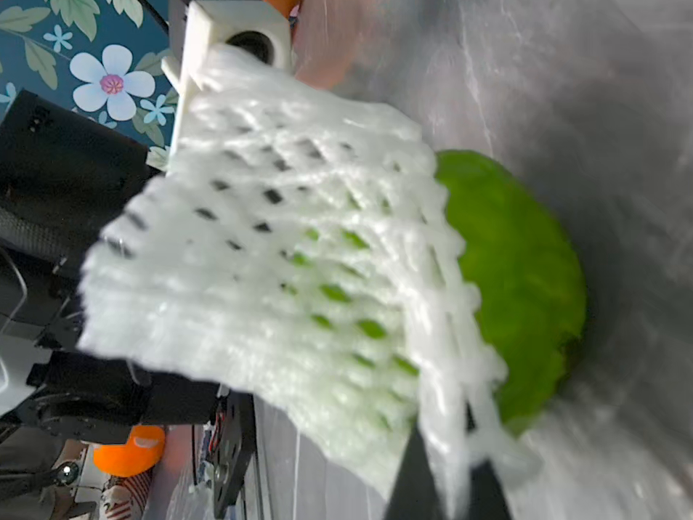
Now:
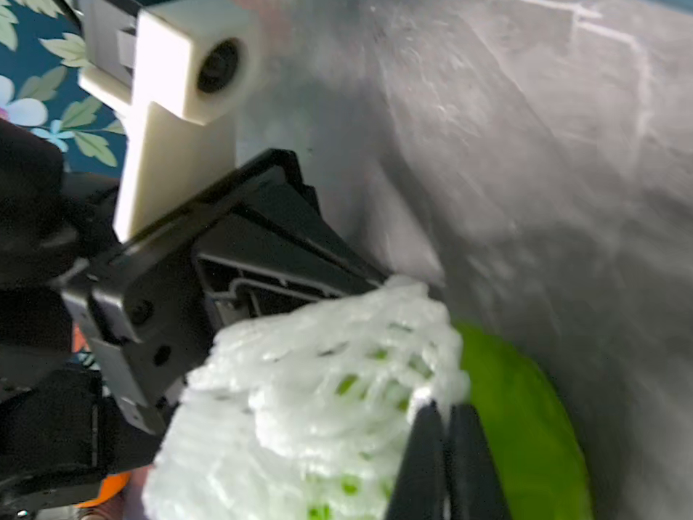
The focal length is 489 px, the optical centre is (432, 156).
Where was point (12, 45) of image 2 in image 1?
[138, 22]
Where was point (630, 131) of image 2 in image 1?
out of view
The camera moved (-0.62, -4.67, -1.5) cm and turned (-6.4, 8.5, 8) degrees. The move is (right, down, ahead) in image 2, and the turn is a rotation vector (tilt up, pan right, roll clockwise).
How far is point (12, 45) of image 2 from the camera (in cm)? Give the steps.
In image 1: (138, 22)
Lens distortion: small, but non-square pixels can throw off triangulation
Depth: about 54.9 cm
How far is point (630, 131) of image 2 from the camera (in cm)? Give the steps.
In image 1: out of view, so can't triangulate
Depth: about 12.9 cm
